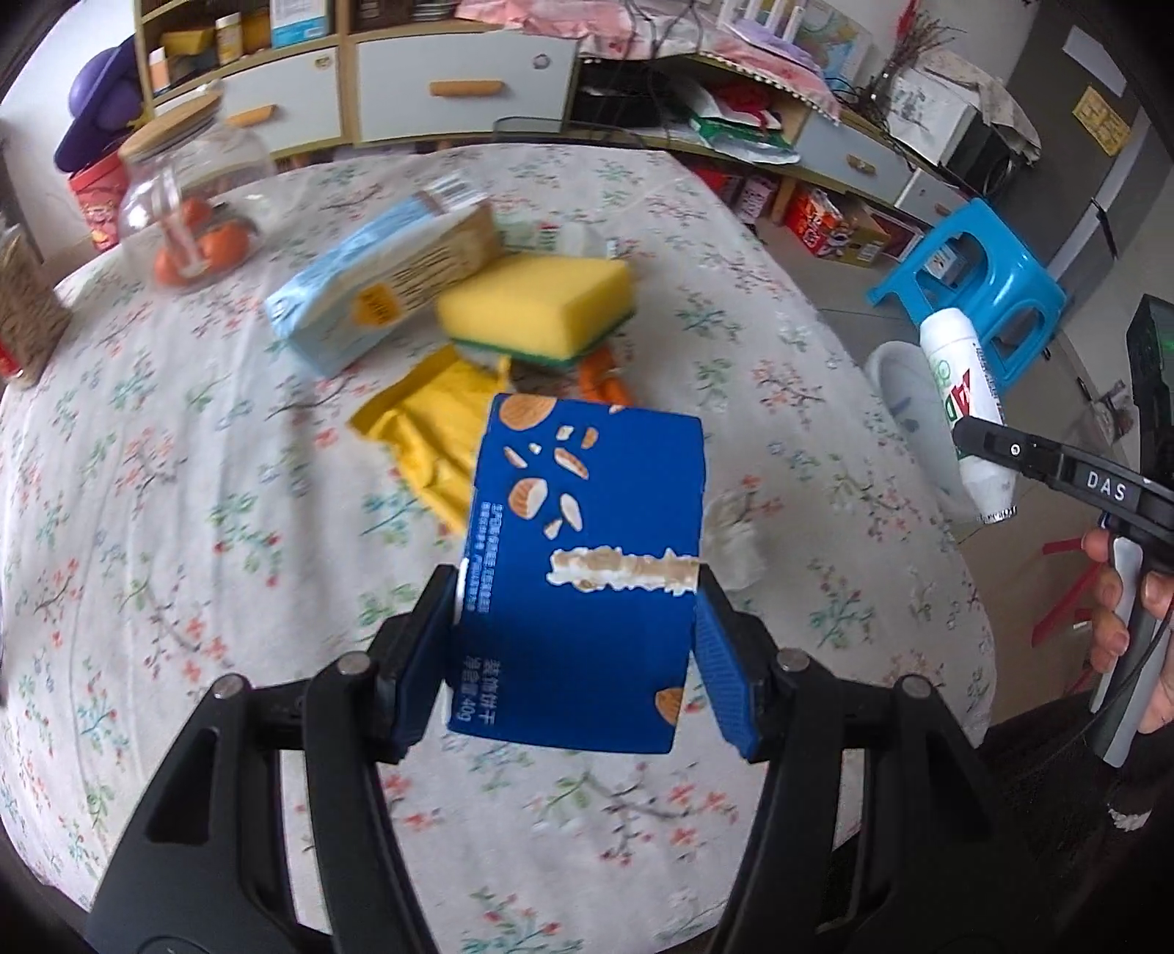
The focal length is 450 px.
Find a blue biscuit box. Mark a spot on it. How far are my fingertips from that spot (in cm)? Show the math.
Where the fingertips would meet: pixel (569, 579), depth ≈ 13.1 cm
Blue biscuit box: pixel (588, 558), depth ≈ 10.5 cm
Forward = object depth - fingertip depth = 10.5 - 13.1 = -2.6 cm
Right of the fingertips ≈ 0.5 cm
Down from the fingertips ≈ -1.2 cm
Distance = √(forward² + right² + down²) = √((-2.6)² + 0.5² + (-1.2)²) = 2.9 cm
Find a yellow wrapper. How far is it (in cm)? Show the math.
Location: (434, 419)
Edges: (403, 478), (504, 385)
Size in pixels = √((504 - 403)² + (478 - 385)²) = 137 px
Physical size ≈ 6.2 cm
Distance from the camera = focal length · physical size / size in pixels = 450 · 6.2 / 137 = 20.4 cm
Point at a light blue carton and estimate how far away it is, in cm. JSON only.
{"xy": [382, 287], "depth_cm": 19.1}
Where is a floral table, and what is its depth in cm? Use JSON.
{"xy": [184, 478], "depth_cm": 16.5}
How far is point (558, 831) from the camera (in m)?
0.130
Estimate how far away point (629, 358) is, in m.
0.249
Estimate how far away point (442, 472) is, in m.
0.182
